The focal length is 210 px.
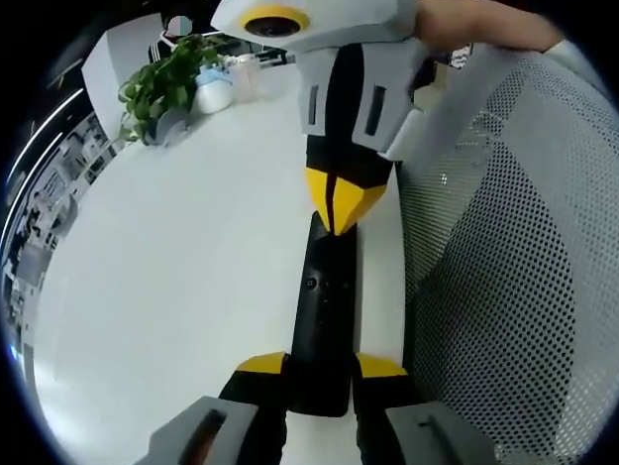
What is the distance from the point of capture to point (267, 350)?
0.409 feet

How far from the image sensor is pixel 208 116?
0.47 metres

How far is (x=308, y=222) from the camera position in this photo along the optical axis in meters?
0.19

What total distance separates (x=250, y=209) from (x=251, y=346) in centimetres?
13.2

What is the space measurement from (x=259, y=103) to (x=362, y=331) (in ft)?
1.76

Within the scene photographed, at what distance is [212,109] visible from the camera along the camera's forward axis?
0.47m

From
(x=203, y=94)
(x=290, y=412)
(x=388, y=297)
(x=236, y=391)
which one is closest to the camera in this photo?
(x=236, y=391)

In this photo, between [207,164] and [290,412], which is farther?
[207,164]

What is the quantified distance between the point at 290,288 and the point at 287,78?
789 mm

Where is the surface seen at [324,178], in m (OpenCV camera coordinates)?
(0.009, -0.034, 0.130)

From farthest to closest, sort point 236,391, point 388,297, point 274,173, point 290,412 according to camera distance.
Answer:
point 274,173 > point 388,297 > point 290,412 > point 236,391

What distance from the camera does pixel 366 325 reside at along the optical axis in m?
0.12

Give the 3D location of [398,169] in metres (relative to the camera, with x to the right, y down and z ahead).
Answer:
(0.101, -0.075, 0.218)

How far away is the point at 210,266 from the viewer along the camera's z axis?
0.17 meters

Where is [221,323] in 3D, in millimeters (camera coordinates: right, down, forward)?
(-69, 69, 140)

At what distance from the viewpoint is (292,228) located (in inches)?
7.29

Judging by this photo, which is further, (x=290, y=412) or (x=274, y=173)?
(x=274, y=173)

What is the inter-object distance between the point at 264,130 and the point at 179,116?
0.28 meters

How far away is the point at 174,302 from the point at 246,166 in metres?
0.19

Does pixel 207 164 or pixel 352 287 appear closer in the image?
pixel 352 287

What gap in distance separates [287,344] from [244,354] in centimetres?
3.4

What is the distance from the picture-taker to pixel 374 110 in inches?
3.43

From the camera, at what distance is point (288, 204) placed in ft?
0.67
